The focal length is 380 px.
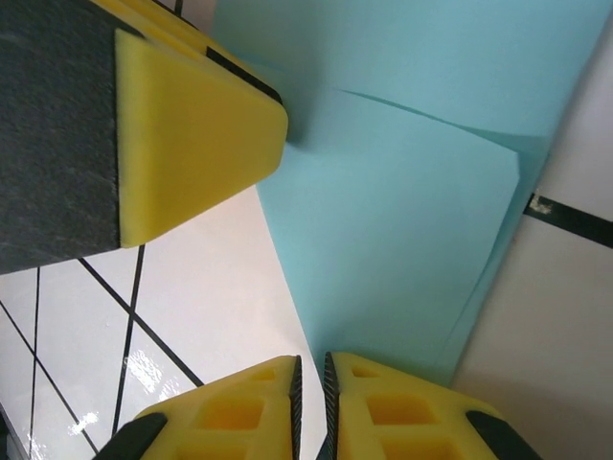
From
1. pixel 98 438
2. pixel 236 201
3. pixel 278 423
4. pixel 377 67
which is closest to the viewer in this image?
pixel 278 423

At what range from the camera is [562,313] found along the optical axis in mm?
67

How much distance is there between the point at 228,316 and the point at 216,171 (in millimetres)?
64

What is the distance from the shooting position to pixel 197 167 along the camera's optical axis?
0.225 ft

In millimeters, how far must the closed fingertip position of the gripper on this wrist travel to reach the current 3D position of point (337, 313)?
16

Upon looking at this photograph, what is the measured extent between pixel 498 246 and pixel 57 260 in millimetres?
81

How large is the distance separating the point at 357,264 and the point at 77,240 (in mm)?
59

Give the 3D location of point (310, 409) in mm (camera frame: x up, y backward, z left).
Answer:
(-49, -106, -1)

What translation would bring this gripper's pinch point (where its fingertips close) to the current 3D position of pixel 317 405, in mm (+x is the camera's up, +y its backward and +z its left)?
(-13, -11, -1)

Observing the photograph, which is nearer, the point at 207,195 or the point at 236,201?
the point at 207,195

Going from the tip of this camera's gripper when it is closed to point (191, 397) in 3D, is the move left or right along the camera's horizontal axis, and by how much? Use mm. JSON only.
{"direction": "left", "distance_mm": 23}

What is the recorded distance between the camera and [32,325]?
0.242 metres

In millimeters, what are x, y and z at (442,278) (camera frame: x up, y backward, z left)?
(-9, -79, -29)

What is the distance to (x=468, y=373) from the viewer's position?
0.079 m

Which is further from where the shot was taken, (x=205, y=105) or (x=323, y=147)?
(x=323, y=147)

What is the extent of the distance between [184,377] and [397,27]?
13.3 cm

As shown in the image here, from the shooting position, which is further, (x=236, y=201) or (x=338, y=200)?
(x=236, y=201)

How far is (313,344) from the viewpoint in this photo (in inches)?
4.04

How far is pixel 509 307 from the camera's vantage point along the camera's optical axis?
7.2 cm

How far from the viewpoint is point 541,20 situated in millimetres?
64

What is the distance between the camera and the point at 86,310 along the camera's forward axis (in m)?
0.189

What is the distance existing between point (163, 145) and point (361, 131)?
4.5 cm

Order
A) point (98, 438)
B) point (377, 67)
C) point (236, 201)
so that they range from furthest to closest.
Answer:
point (98, 438), point (236, 201), point (377, 67)

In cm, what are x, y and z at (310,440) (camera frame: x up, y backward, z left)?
(-5.9, -10.7, -0.1)

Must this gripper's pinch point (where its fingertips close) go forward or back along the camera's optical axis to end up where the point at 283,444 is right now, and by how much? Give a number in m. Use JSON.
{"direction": "back", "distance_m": 0.035}

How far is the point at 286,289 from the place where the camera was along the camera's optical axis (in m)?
0.106

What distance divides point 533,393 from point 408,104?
6.2 cm
